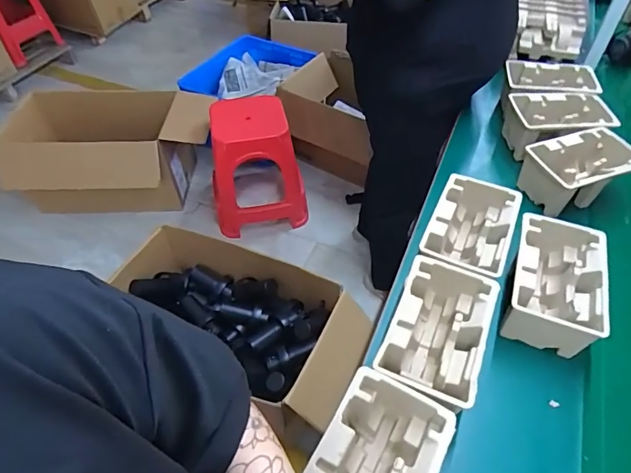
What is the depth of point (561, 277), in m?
0.70
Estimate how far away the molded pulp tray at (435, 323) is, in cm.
68.6
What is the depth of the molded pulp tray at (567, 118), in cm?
104.9
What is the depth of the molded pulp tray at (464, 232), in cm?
82.1
